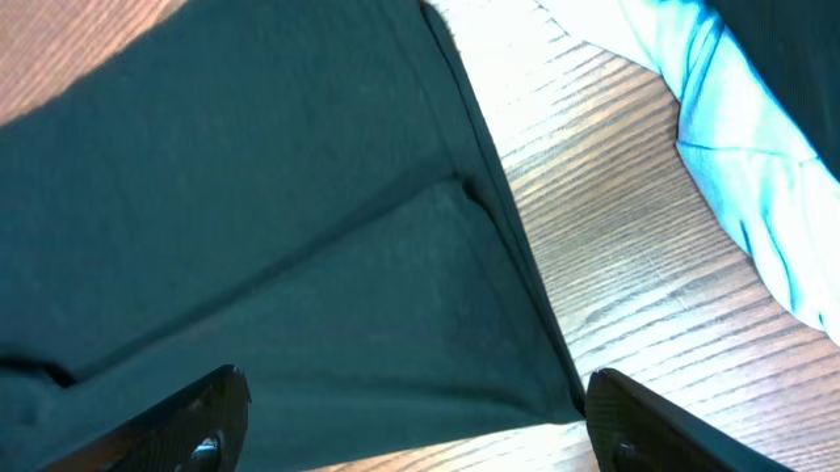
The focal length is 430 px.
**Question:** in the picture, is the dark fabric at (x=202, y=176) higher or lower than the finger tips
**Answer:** Higher.

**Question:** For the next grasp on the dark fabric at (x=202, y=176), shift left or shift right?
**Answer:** Left.

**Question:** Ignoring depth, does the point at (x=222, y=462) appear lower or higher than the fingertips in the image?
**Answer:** Lower.

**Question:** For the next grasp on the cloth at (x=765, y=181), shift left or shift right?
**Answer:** Right.

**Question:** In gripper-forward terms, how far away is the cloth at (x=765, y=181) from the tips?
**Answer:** 10.9 centimeters.

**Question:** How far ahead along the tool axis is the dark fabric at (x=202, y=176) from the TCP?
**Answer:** 20.2 centimeters.

